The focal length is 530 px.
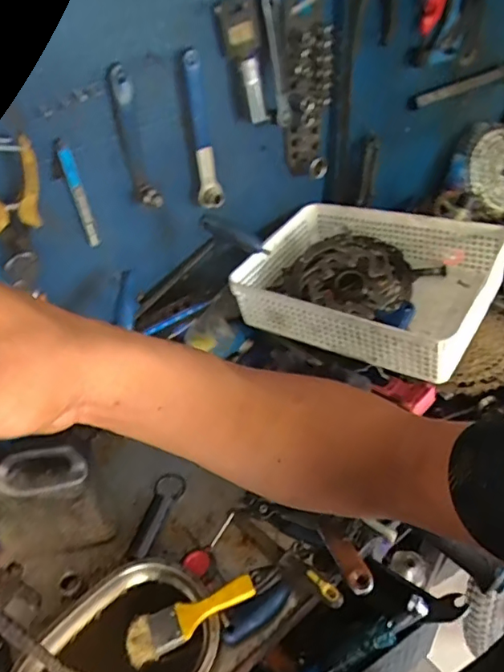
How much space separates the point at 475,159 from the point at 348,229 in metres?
0.400

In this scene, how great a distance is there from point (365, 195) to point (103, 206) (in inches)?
19.37

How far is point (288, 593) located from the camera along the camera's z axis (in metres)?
0.579

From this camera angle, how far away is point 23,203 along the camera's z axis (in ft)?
1.828

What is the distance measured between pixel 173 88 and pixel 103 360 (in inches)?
19.86

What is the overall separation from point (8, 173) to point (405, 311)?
0.500 meters

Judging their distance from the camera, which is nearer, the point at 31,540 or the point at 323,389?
the point at 323,389

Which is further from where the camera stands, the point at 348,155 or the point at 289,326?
the point at 348,155

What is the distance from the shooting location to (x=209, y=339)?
797mm

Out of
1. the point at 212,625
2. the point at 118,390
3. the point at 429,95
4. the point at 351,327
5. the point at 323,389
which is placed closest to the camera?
the point at 118,390

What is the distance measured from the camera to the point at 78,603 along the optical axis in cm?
58.0

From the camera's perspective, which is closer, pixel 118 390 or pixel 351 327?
pixel 118 390

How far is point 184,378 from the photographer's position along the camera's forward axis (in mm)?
264

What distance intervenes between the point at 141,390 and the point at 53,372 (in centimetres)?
4.9

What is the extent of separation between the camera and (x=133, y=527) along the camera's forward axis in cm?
65.5

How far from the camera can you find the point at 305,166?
2.710 feet

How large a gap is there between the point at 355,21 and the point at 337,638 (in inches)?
32.83

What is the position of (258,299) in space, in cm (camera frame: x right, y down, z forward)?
(0.9, -5.2, 74.7)

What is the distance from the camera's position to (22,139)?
1.730ft

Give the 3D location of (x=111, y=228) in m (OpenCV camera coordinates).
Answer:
(-0.177, -0.134, 0.663)

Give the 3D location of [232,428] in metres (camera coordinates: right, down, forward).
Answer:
(-0.011, 0.051, 0.289)

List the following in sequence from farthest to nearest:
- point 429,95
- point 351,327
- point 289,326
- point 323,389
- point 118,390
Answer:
point 429,95 > point 289,326 > point 351,327 > point 323,389 > point 118,390

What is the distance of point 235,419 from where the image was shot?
28.8 cm
